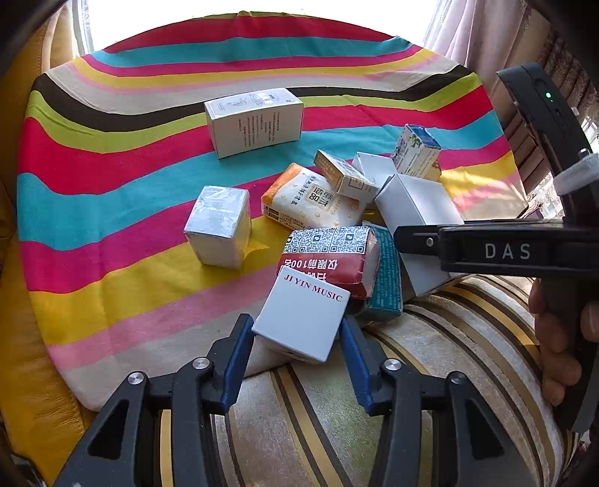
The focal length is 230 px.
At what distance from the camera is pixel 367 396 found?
0.067 meters

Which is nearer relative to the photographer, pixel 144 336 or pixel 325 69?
pixel 144 336

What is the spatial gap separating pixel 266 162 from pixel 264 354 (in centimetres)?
18.0

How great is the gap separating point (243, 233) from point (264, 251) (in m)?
0.029

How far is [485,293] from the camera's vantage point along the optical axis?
5.52 inches

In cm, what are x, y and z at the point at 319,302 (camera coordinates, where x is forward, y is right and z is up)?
(11.8, 1.2, -2.2)

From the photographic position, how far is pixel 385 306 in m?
0.138

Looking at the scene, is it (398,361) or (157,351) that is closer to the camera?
(398,361)

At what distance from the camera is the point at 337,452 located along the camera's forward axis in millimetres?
79

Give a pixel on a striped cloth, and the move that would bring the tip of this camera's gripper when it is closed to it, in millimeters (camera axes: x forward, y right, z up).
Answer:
(112, 210), offset (46, -185, 84)

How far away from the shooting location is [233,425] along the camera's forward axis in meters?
0.101

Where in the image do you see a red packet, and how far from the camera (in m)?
(330,259), 0.131 m

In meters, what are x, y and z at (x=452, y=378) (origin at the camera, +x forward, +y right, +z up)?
(0.062, 0.058, -0.044)

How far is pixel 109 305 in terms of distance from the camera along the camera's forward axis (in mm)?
139

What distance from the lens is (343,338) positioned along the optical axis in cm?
11.0

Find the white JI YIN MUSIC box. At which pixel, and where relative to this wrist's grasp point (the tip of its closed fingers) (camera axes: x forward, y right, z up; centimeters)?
(303, 313), offset (-1.6, 0.4, 0.7)

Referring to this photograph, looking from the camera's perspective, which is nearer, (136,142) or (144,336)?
(144,336)

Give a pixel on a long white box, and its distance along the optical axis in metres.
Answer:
(255, 124), 0.198 metres

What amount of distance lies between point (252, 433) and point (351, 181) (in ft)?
0.557

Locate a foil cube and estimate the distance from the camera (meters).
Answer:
(219, 229), 0.131 meters

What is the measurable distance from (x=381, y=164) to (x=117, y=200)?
0.267 m

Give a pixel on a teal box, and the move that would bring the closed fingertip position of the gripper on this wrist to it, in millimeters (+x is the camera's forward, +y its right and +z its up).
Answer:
(386, 277), offset (17, 62, 22)

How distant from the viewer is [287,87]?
32.6 centimetres
